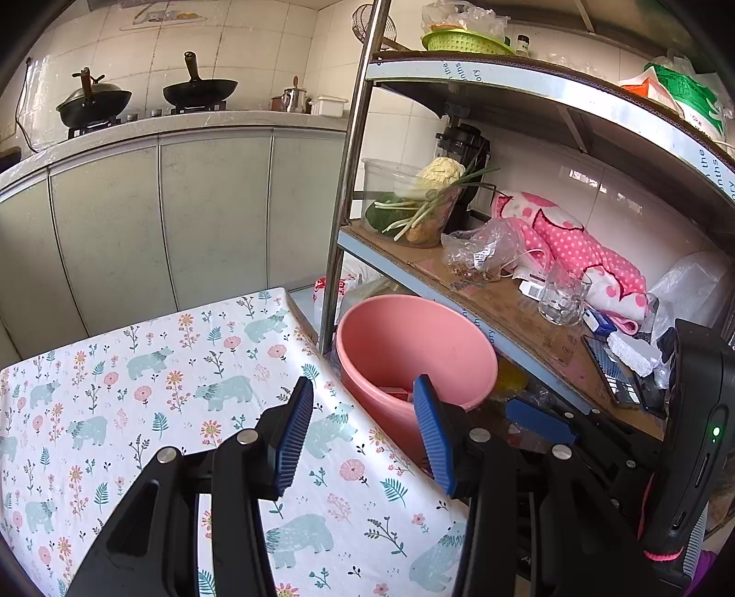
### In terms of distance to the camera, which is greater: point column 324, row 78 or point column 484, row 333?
point column 324, row 78

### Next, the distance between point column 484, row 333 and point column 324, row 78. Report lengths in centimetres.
about 139.4 cm

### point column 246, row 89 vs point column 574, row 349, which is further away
point column 246, row 89

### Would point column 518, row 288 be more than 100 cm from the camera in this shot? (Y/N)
N

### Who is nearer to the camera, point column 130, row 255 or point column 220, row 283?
point column 130, row 255

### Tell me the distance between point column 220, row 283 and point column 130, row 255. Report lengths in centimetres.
about 38.6 cm

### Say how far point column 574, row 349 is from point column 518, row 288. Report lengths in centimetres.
about 17.3 cm

